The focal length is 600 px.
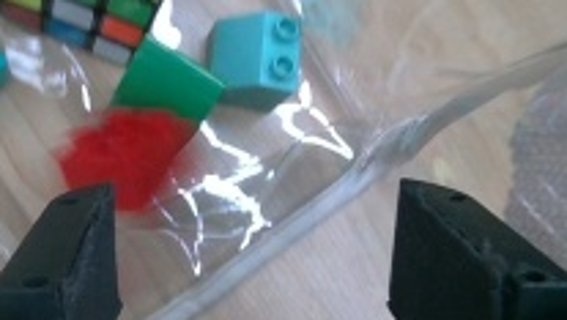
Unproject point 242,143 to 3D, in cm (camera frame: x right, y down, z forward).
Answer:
(-1.8, -0.7, 25.3)

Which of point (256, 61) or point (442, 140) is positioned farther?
point (442, 140)

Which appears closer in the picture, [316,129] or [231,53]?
[231,53]

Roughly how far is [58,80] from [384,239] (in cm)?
15.4

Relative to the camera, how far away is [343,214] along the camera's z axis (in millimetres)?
264

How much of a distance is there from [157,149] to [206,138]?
0.033m

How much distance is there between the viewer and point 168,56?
0.673 ft

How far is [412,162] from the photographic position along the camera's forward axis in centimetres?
28.4

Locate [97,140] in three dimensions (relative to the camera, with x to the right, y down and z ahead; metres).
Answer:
(-0.070, -0.007, 0.216)

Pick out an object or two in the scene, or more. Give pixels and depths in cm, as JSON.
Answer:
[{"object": "green brick", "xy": [168, 83], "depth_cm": 21.3}, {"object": "bag", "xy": [393, 143], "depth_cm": 27.8}]

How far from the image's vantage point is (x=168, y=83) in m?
0.213

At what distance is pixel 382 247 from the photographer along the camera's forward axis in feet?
0.880

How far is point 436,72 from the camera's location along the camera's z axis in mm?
300

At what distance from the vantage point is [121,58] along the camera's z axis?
232 mm

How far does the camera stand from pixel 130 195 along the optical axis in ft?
0.714

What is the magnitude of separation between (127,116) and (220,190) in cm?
5.1

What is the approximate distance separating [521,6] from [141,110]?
0.711 ft

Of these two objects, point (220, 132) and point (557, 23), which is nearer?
point (220, 132)
